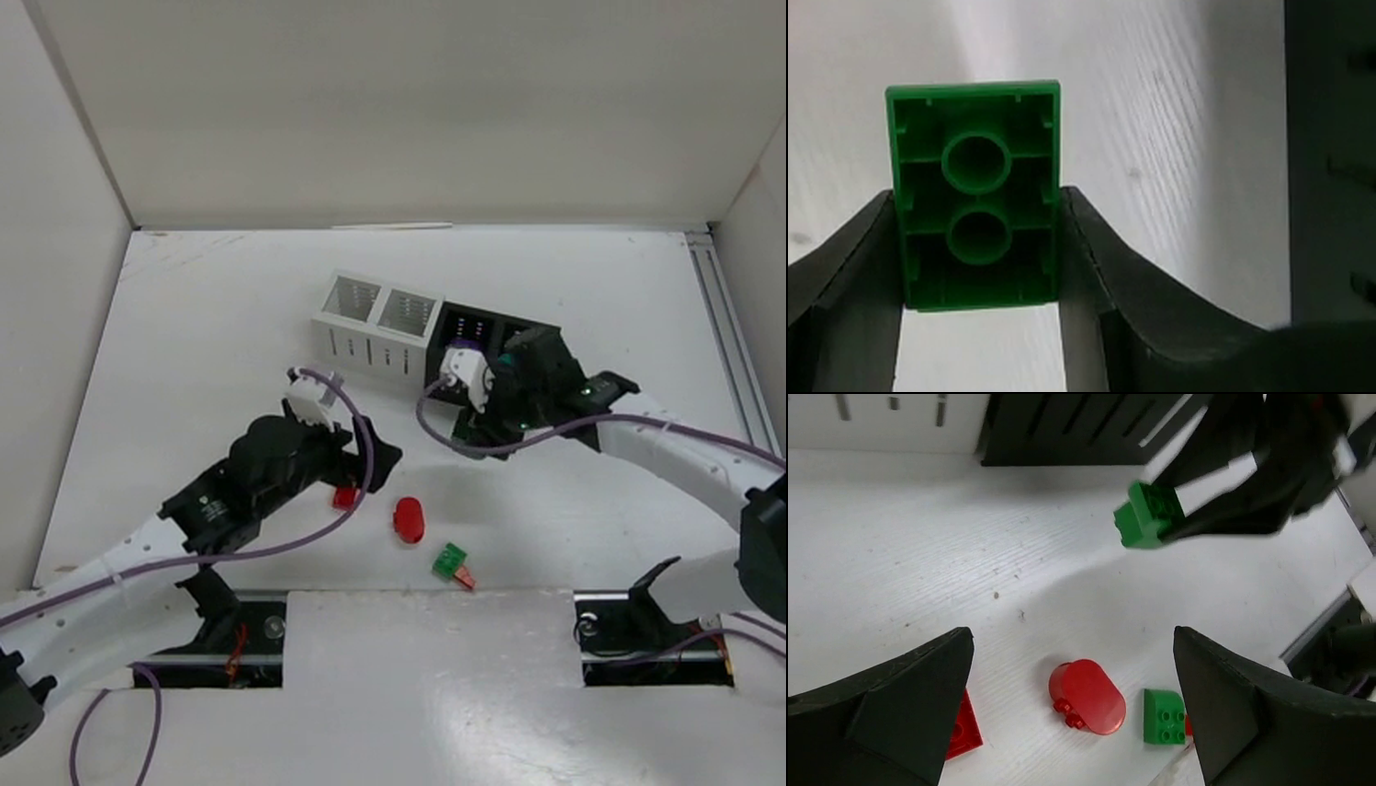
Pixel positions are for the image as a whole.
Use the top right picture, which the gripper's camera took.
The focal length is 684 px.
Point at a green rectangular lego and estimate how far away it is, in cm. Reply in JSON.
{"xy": [975, 199], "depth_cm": 13.9}
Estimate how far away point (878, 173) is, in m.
0.25
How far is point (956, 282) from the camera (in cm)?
14.4
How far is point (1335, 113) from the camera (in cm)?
19.8
